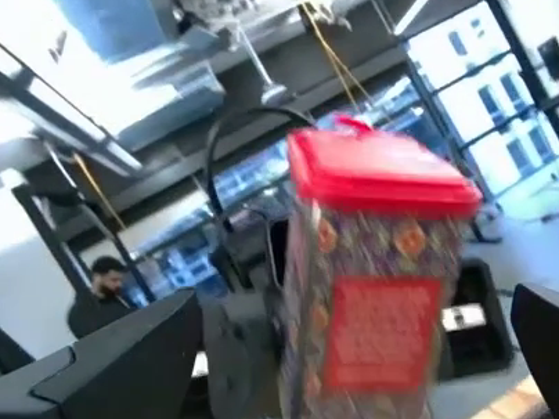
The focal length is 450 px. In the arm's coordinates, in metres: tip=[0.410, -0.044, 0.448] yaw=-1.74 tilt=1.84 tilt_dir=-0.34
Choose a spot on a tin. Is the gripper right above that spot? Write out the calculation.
Tin: pixel (370, 306)
Going straight down, the gripper lands at: (370, 310)
Error right in the image ≈ 0.000 m
Error up in the image ≈ 0.010 m
Image right, in the arm's axes = (cos(yaw), sin(yaw)) = (cos(-1.74), sin(-1.74)) = (-0.168, -0.986)
Image up, in the arm's axes = (-sin(yaw), cos(yaw)) = (0.986, -0.168)
Move = error right × image right + error up × image up = 0.000 × (-0.168, -0.986) + 0.010 × (0.986, -0.168) = (0.010, -0.002) m
Target = tip + move = (0.410, -0.044) + (0.010, -0.002) = (0.420, -0.046) m
Length of the move = √(0.010² + (-0.002)²) = 0.010 m
Lined up (within 0.02 m)? 0.010 < 0.02, so yes
